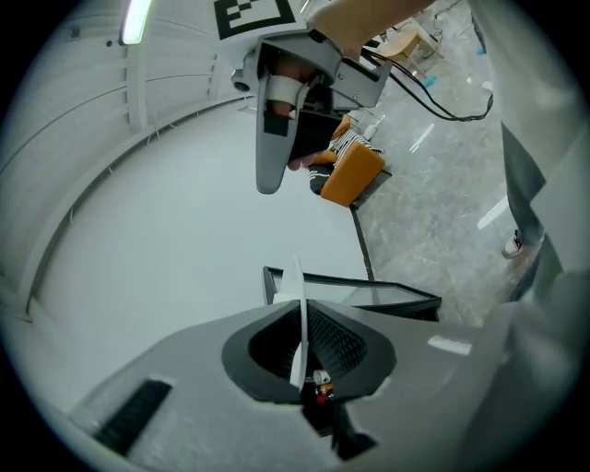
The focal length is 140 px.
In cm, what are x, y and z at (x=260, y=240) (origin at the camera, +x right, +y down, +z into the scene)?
(-25.7, 3.5, 97.2)

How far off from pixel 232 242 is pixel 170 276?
43.3 centimetres

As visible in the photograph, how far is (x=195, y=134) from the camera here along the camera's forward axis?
4.589 feet

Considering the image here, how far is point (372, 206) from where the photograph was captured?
1.454m

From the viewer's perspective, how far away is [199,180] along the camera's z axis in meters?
1.036

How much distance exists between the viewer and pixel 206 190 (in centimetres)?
100.7

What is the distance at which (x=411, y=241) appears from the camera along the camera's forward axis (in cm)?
94.8

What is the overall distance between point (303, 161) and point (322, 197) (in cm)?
148.0

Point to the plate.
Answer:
(303,324)

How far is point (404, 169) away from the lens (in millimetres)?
1092

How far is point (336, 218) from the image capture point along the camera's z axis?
1471mm

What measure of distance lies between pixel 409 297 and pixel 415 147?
1.335 meters

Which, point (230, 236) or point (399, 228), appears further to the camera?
point (399, 228)

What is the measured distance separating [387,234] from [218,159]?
1.899m

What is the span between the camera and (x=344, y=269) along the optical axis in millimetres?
1139

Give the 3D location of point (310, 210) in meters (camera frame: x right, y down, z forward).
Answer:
(0.136, -0.245, 1.366)

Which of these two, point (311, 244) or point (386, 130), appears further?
point (386, 130)

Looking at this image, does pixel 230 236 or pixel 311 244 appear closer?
pixel 230 236
